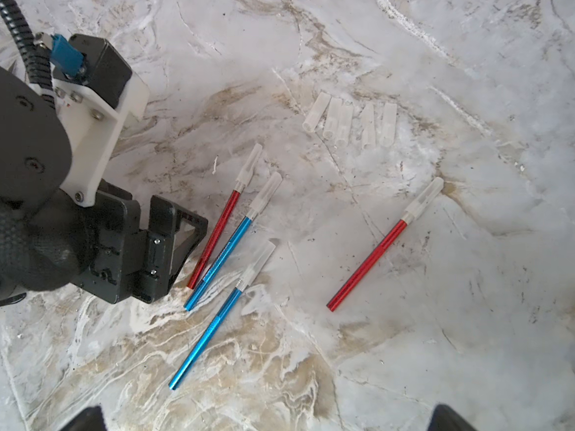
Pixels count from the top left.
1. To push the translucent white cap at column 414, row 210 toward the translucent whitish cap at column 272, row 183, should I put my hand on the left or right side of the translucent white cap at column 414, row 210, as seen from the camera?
Right
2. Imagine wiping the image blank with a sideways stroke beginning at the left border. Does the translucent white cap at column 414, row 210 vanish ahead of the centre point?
No
